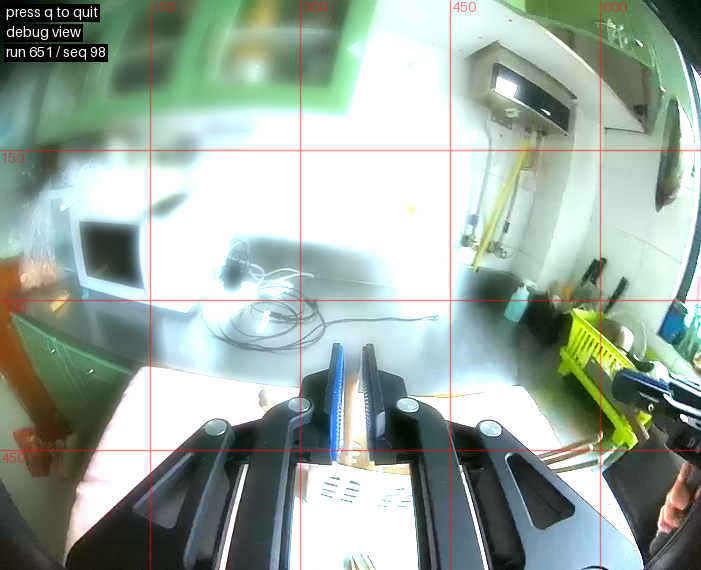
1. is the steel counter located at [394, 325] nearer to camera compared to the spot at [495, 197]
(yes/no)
yes
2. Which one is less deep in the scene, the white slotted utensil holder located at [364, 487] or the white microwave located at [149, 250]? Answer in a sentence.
The white slotted utensil holder is closer.
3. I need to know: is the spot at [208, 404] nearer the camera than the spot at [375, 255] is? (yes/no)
yes
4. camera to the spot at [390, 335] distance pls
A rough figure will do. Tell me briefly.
About 667 millimeters from the camera.
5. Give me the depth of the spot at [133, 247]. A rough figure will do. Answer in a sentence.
The depth is 461 millimeters.
